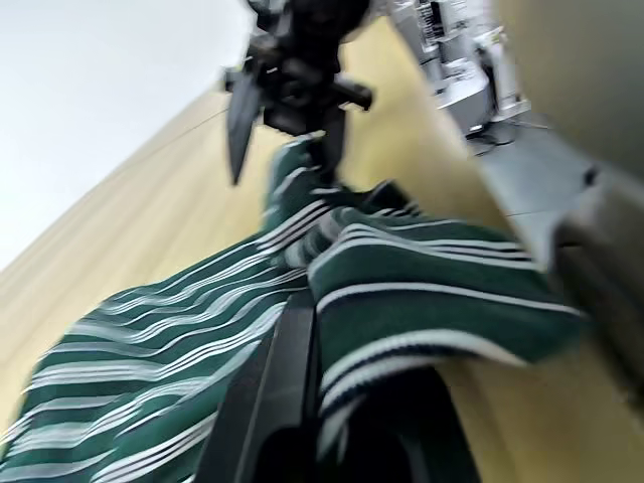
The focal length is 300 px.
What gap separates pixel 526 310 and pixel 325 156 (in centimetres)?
16.9

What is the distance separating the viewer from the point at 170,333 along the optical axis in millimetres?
181

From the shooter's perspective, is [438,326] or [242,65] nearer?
[438,326]

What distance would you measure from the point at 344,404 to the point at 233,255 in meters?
0.174

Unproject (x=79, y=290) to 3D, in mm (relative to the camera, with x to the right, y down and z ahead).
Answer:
(-314, 37, 388)

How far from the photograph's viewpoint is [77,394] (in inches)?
6.52

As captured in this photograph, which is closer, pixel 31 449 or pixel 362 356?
pixel 362 356

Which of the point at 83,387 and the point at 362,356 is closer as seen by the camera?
the point at 362,356

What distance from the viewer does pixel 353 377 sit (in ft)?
0.218

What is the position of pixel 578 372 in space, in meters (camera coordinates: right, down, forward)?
(0.097, 0.043, 0.117)

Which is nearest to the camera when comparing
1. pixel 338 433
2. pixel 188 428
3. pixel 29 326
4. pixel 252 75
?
pixel 338 433

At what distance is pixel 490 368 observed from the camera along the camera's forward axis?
130 mm

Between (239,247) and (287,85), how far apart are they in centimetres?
12.0

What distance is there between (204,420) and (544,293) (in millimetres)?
131

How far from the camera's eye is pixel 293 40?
201mm

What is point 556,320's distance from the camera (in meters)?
0.088

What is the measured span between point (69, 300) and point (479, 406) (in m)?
0.459

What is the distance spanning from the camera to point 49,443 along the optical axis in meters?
0.149

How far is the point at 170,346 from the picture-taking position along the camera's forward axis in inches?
6.80

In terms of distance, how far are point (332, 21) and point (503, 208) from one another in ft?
0.528

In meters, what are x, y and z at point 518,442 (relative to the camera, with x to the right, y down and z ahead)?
(0.069, 0.066, 0.110)

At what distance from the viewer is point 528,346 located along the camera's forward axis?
8.5 centimetres

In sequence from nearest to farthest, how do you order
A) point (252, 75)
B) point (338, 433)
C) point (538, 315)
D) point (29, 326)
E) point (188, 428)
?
point (338, 433) → point (538, 315) → point (188, 428) → point (252, 75) → point (29, 326)
